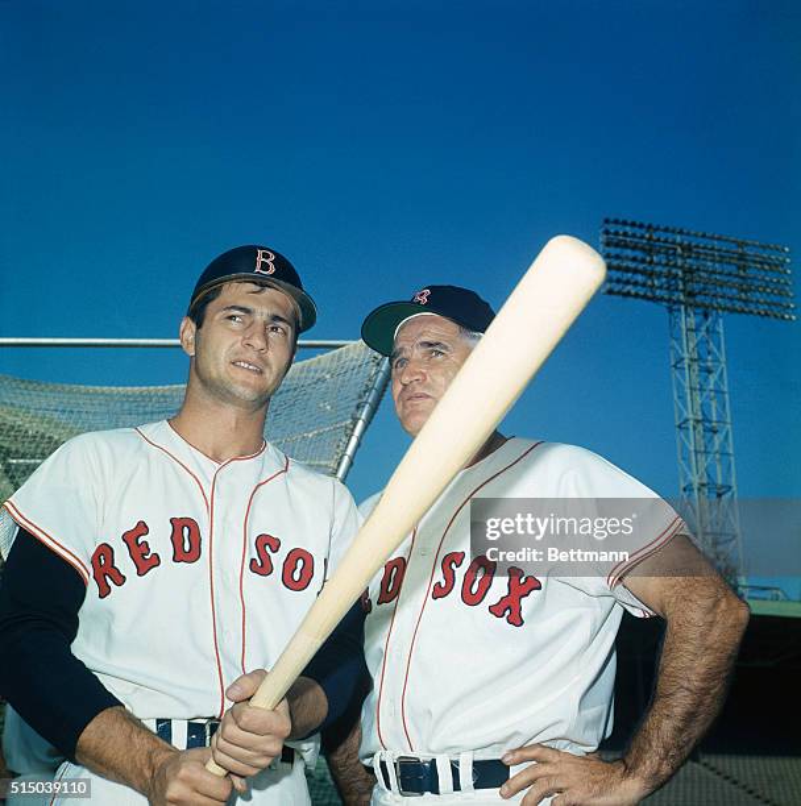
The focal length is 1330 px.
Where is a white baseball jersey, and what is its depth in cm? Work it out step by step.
Location: (499, 623)
Opposite edges: (413, 752), (602, 460)
Span in pixels = sqrt((602 - 413)**2 + (752 - 460)**2) = 348 px
Physical span ~ 56.2 cm
Depth = focal length * physical span / span in pixels = 1330 * 56.2 / 348 = 214.8 cm
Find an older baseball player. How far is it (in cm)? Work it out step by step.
Location: (522, 626)
Opposite edges: (427, 286), (573, 800)
Span in pixels = sqrt((573 - 427)**2 + (800 - 286)**2) = 534 px
Physical span ~ 85.2 cm
Depth = focal length * physical span / span in pixels = 1330 * 85.2 / 534 = 212.2 cm
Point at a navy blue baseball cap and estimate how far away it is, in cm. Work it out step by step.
Location: (426, 303)
Opposite edges: (361, 328), (486, 302)
Span in pixels = sqrt((486 - 361)**2 + (328 - 302)**2) = 128 px
Physical span ~ 23.5 cm
Depth = focal length * physical span / span in pixels = 1330 * 23.5 / 128 = 244.2 cm
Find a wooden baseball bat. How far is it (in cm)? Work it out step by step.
Location: (448, 437)
Opposite edges: (211, 769), (586, 248)
Span in pixels = sqrt((586 - 211)**2 + (769 - 248)**2) = 642 px
Physical span ~ 73.3 cm
Depth = focal length * physical span / span in pixels = 1330 * 73.3 / 642 = 151.9 cm
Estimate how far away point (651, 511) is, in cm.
213.9
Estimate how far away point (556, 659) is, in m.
2.109
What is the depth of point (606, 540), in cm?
214.3
